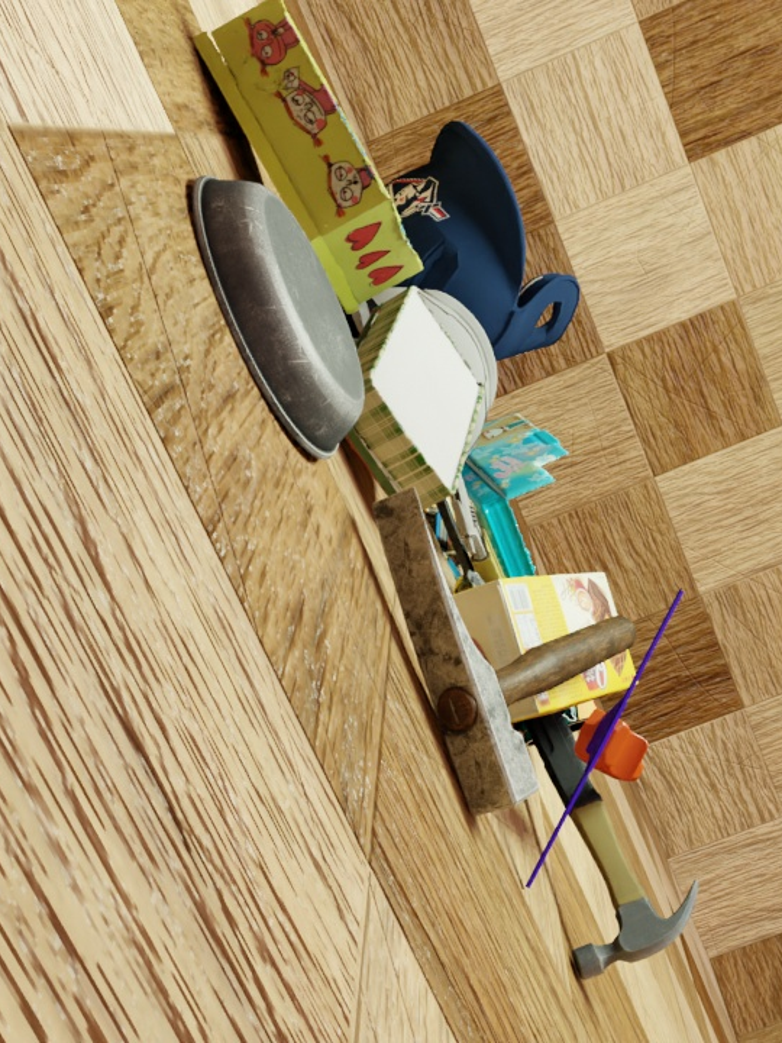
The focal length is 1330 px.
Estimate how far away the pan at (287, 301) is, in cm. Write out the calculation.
Edges: (203, 176), (333, 455)
True span ≈ 21.0 cm
Apparent span = √((333 − 203)² + (455 − 176)²) = 308 px
Distance = focal length × true span ÷ apparent span = 1330 × 21.0 ÷ 308 = 90.7 cm
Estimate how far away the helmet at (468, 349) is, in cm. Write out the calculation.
Edges: (413, 288), (468, 450)
True span ≈ 16.9 cm
Apparent span = √((468 − 413)² + (450 − 288)²) = 171 px
Distance = focal length × true span ÷ apparent span = 1330 × 16.9 ÷ 171 = 131.4 cm
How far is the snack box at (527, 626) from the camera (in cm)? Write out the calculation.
Edges: (470, 634), (611, 589)
True span ≈ 12.4 cm
Apparent span = √((611 − 470)² + (634 − 589)²) = 148 px
Distance = focal length × true span ÷ apparent span = 1330 × 12.4 ÷ 148 = 111.4 cm
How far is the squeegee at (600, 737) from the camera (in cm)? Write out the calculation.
Edges: (677, 590), (528, 887)
True span ≈ 26.8 cm
Apparent span = √((677 − 528)² + (887 − 590)²) = 332 px
Distance = focal length × true span ÷ apparent span = 1330 × 26.8 ÷ 332 = 107.4 cm
